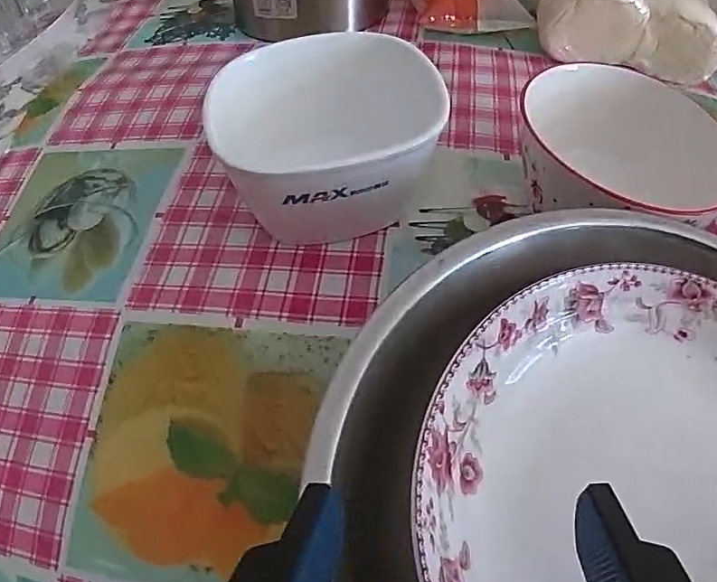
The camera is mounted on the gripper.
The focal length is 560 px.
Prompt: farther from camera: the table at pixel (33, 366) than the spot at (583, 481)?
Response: Yep

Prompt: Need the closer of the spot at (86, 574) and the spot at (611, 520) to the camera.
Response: The spot at (611, 520)

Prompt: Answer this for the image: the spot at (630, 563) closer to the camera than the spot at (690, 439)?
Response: Yep

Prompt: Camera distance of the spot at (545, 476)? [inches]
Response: 6.4 inches

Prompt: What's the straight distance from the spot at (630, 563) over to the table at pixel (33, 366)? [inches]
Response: 10.2 inches

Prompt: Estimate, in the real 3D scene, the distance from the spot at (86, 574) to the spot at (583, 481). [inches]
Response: 7.5 inches

